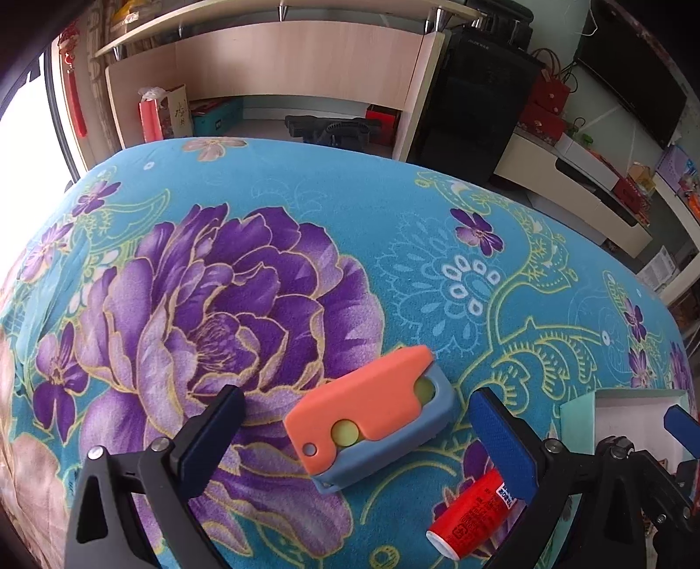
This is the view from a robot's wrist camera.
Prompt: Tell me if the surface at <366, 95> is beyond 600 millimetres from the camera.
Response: Yes

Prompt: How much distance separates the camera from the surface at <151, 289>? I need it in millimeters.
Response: 126 millimetres

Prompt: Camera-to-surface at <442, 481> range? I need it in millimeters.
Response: 102 millimetres

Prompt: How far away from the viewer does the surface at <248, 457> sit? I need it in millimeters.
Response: 97 millimetres

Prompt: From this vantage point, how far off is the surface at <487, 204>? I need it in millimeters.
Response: 207 millimetres

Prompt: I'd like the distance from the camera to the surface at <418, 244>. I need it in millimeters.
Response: 169 millimetres

